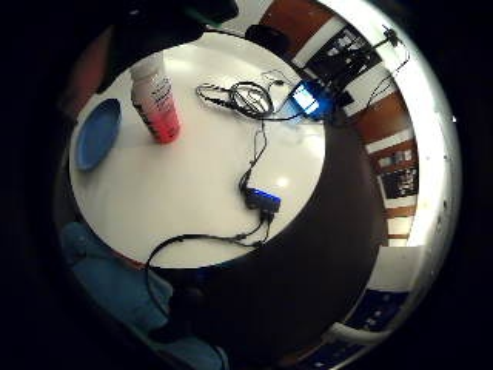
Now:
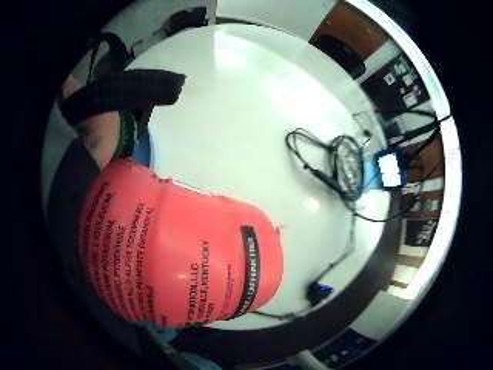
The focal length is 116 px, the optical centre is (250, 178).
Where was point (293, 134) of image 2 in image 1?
[200, 88]
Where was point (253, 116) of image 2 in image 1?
[175, 86]
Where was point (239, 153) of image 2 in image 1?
hidden
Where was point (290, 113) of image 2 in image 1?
[200, 79]
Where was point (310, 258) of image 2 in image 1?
[227, 159]
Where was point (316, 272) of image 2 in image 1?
[240, 173]
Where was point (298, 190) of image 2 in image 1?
[203, 113]
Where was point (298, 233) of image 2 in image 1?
[208, 138]
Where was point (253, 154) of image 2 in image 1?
hidden
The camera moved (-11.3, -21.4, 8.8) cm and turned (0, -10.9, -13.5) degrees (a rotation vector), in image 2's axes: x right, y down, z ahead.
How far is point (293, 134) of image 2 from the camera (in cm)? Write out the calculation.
Same point in image 1: (200, 88)
Lens distortion: too large to triangulate
Depth ≈ 20.9 cm
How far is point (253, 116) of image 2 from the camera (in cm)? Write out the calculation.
Same point in image 1: (175, 86)
Lens distortion: too large to triangulate
Depth ≈ 20.2 cm
